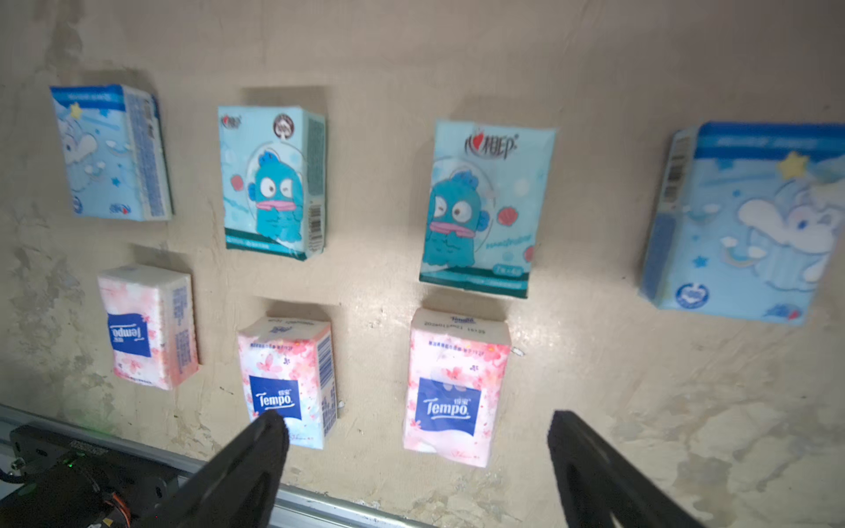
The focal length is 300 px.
Lining my fingers up with the light-blue cartoon packet at (491, 162) takes a sideways move of 31 mm right.
Lining my fingers up with the box at (746, 226) takes a sideways move of 128 mm right.
Lining my fingers up with the pink packet at (459, 347) takes a sideways move of 21 mm right.
The pink packet at (459, 347) lies ahead of the gripper tips, along the gripper axis, by 57 mm.
Projected onto the approach axis, the distance from the fingertips to the light-blue cartoon packet at (491, 162) comes to 73 mm.
The camera is separated from the box at (746, 226) by 116 mm.
In the gripper's frame, the box at (746, 226) sits relative to its pointing line, up or down, at 47 mm up.
